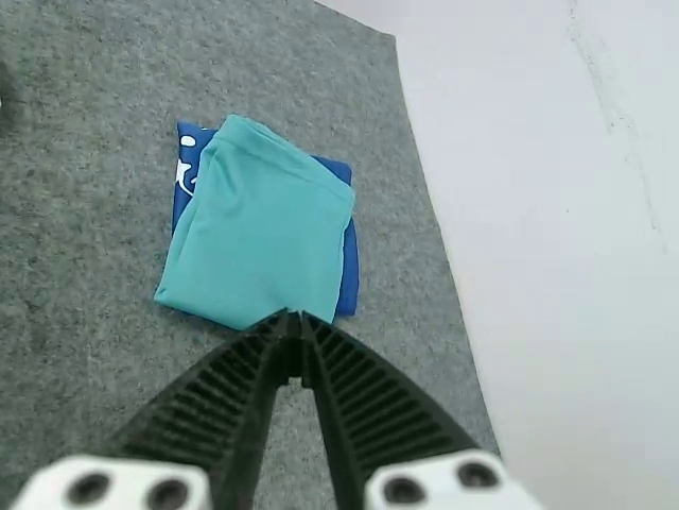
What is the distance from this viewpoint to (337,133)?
0.553 meters

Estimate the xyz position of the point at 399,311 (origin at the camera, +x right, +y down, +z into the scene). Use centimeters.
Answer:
(7.1, 6.7, 51.6)

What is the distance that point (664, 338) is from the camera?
1.452 feet

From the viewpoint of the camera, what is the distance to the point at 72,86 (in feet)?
1.195

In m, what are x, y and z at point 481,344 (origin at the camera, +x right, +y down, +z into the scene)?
(0.177, 0.114, 0.577)

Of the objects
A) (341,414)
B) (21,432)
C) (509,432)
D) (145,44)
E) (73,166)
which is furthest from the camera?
(509,432)

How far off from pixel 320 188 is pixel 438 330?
0.754 feet

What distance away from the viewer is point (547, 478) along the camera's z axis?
1.690ft

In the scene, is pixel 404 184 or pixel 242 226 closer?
pixel 242 226

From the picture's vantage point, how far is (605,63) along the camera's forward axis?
19.23 inches

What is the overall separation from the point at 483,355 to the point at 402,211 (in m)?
0.195

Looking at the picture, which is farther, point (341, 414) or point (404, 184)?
point (404, 184)

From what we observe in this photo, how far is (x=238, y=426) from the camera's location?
90mm

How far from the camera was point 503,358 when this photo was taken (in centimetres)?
55.7

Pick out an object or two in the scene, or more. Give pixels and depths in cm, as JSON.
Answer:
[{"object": "teal shirt", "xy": [260, 240], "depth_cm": 38.1}]

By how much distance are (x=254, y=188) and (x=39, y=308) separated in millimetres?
170

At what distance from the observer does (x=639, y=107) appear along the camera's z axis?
46.6cm

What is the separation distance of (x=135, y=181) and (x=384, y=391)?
0.324m
